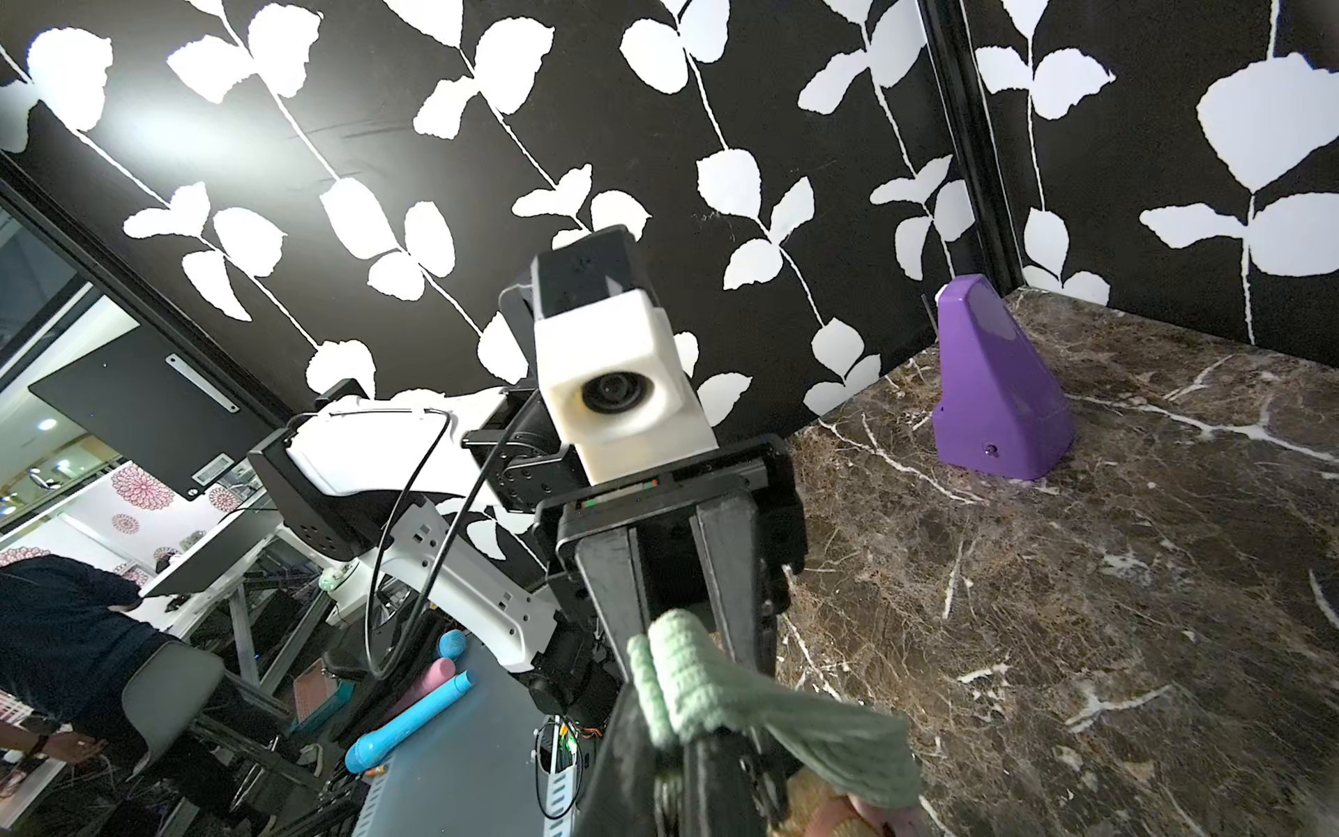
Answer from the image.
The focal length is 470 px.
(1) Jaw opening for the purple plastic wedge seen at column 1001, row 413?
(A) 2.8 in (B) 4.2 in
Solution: (B)
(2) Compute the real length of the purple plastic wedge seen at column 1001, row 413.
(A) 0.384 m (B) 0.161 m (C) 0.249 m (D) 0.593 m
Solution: (B)
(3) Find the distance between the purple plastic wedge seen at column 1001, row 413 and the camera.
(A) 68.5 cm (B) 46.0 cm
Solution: (B)
